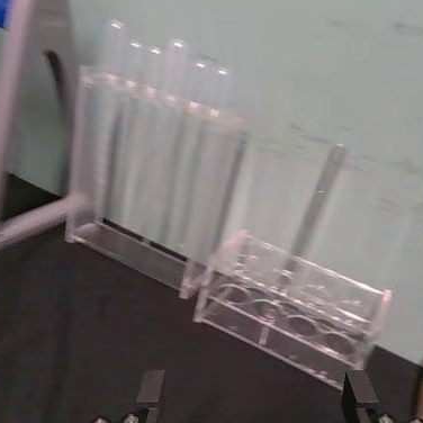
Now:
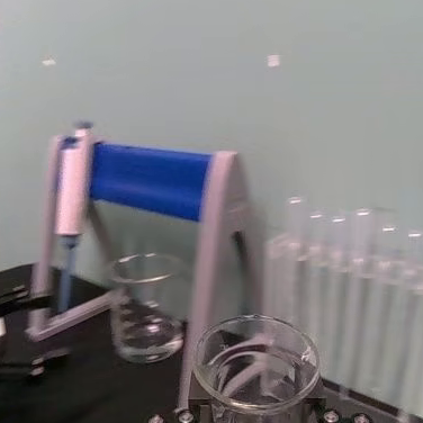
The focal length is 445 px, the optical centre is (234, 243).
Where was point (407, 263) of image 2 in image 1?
[214, 105]
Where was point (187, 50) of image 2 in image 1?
out of view
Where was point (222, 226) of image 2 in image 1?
[30, 36]
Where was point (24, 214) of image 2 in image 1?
out of view
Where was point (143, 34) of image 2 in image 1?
out of view
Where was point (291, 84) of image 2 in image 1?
out of view
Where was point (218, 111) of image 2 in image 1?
out of view
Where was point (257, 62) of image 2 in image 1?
out of view
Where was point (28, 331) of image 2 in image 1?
out of view
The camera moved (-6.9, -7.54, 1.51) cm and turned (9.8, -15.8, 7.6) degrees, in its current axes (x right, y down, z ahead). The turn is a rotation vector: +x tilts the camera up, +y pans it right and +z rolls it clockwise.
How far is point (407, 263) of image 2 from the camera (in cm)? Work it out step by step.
In image 1: (214, 105)
Lens distortion: small
Without the rotation = (214, 105) rotated by (-9.8, 15.8, -7.6) degrees = (324, 179)
Disparity in y = 179 - 263 = -84 px
Pixels from centre = 179 - 243 = -64 px
Depth = (focal length · move down - pixels from centre · move ahead) / disparity = (445 · (-7.54) - (-64) · 1.51) / (-84) = (-3355.3 - (-96.64)) / (-84) = -3258.66 / (-84) = 38.8 cm
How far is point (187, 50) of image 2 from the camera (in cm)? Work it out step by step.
In image 1: out of view, so can't triangulate
Depth ≈ 52.2 cm
